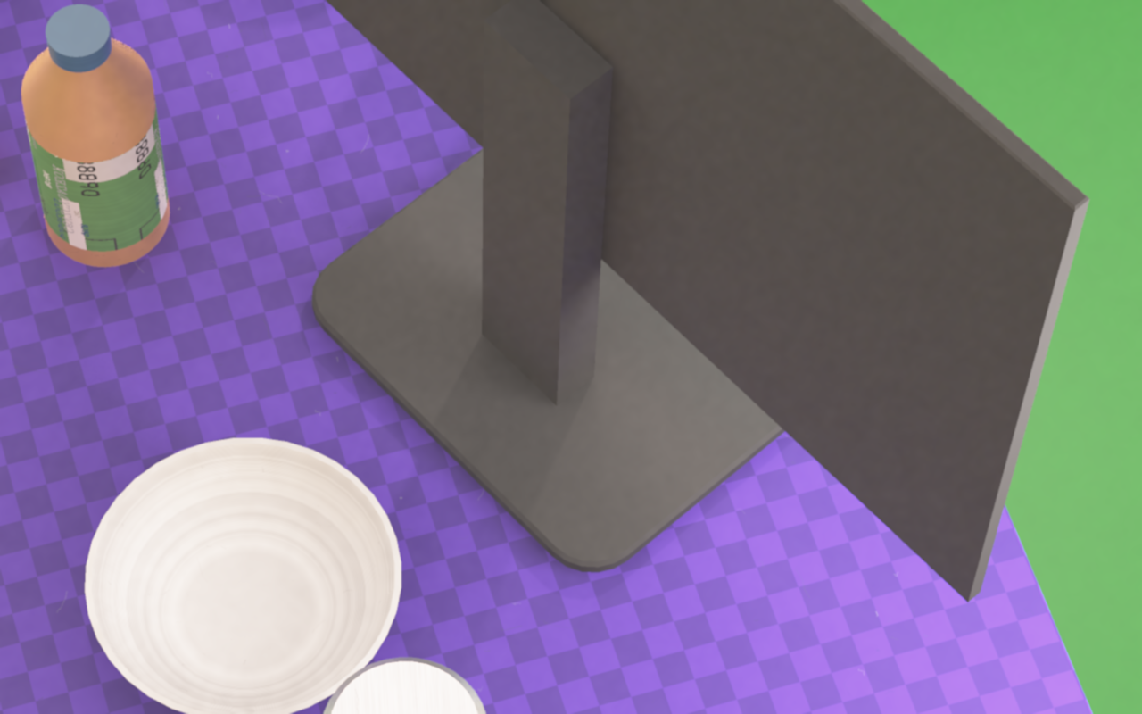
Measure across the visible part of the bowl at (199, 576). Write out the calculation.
Physical size ≈ 14.7 cm
Edges: (86, 576), (401, 576)
Size in pixels = 401 - 86 = 315 px
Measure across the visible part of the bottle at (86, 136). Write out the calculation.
Physical size ≈ 6.3 cm
Edges: (30, 147), (158, 123)
Size in pixels = sqrt((158 - 30)^2 + (147 - 123)^2) = 130 px
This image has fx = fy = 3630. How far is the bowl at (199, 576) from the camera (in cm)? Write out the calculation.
Distance = focal length * physical size / size in pixels = 3630 * 14.7 / 315 = 169.4 cm
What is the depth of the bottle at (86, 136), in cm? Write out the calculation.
Distance = focal length * physical size / size in pixels = 3630 * 6.3 / 130 = 175.9 cm
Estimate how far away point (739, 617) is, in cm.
173.8
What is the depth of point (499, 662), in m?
1.723
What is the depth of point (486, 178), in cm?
167.3
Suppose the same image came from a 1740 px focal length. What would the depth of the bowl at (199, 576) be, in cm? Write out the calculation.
Distance = focal length * physical size / size in pixels = 1740 * 14.7 / 315 = 81.2 cm
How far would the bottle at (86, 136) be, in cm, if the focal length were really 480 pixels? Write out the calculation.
Distance = focal length * physical size / size in pixels = 480 * 6.3 / 130 = 23.3 cm
